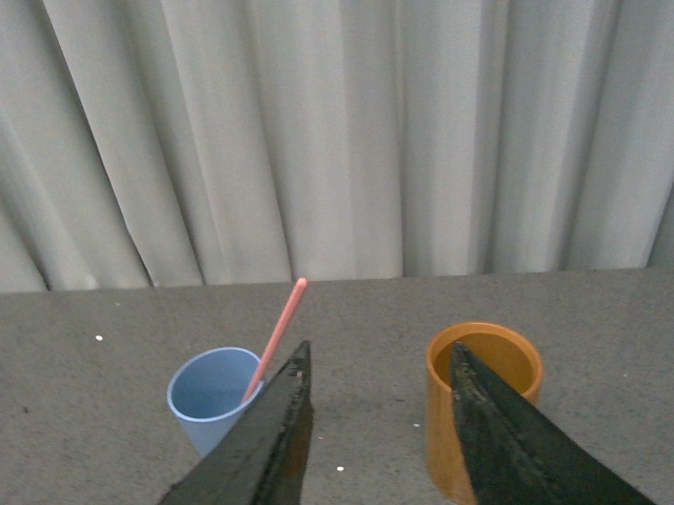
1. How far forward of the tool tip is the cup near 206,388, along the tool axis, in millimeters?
I'd say 192 mm.
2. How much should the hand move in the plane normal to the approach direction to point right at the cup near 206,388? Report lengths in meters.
Shift 0.127 m left and 0.222 m down.
